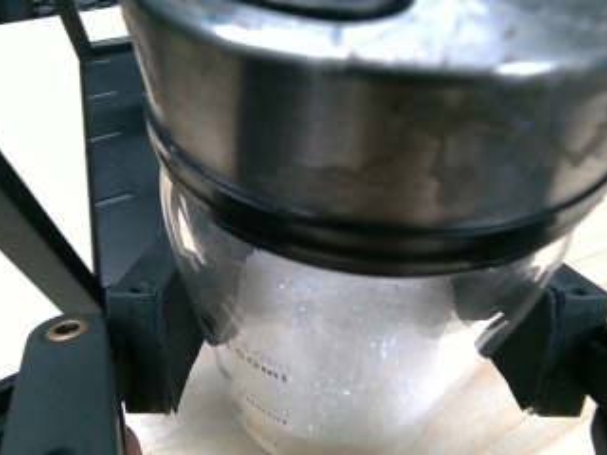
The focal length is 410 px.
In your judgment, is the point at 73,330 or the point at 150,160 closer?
the point at 73,330

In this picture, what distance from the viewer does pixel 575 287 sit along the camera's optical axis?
0.074 meters

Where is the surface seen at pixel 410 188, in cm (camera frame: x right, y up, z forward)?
(1.1, 0.4, 4.1)

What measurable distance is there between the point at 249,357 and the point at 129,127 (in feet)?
0.546

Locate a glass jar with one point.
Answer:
(344, 370)

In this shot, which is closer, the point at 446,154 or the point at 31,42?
the point at 446,154

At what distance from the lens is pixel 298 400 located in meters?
0.073

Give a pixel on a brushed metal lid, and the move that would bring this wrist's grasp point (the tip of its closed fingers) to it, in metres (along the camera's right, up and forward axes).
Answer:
[391,143], offset (-0.001, 0.014, -0.075)

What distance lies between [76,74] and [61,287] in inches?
8.26

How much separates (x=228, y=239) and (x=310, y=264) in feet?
0.037

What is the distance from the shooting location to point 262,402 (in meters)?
0.080

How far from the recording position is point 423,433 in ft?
0.478

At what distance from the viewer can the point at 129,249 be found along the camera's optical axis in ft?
0.507

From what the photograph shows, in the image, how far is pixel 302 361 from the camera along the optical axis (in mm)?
64

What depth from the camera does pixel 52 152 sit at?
0.719 ft

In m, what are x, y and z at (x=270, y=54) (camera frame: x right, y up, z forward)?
(-0.003, 0.015, 0.034)

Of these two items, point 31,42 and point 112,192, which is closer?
point 112,192

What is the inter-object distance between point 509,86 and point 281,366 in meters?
0.052

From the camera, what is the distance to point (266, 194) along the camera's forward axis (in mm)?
45
